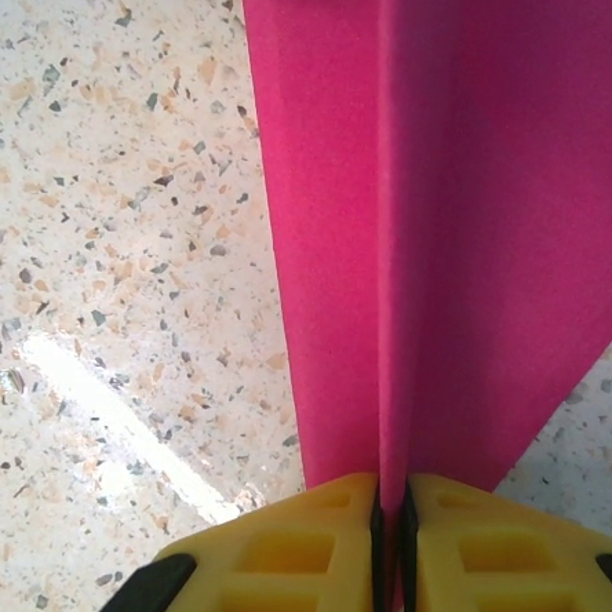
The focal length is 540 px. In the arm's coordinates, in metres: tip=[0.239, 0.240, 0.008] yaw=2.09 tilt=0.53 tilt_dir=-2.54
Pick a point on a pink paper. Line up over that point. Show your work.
Pink paper: at (501, 142)
Where the gripper would land: (393, 499)
Offset right in the picture ≈ 0.020 m
Offset up in the picture ≈ 0.061 m
Picture right, in the arm's axes = (cos(yaw), sin(yaw)) = (cos(2.09), sin(2.09)) = (-0.496, 0.868)
Picture up, in the arm's axes = (-sin(yaw), cos(yaw)) = (-0.868, -0.496)
Move = offset right × picture right + offset up × picture up = 0.020 × (-0.496, 0.868) + 0.061 × (-0.868, -0.496) = (-0.063, -0.013) m
New position = tip + move = (0.239, 0.240) + (-0.063, -0.013) = (0.176, 0.227) m
Length of the move = √((-0.063)² + (-0.013)²) = 0.064 m
Already lined up (within 0.02 m)? 0.064 ≥ 0.02, so no
